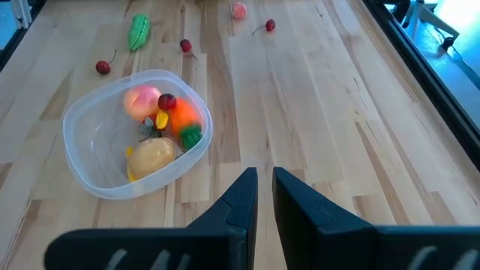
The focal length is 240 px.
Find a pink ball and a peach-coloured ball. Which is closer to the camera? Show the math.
Pink ball: pixel (237, 13), depth ≈ 51.9 cm
Peach-coloured ball: pixel (140, 98), depth ≈ 33.2 cm
Comparison: 33.2 < 51.9
Answer: peach-coloured ball
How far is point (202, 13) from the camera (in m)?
0.534
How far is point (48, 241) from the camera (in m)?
0.273
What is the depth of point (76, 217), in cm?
28.7
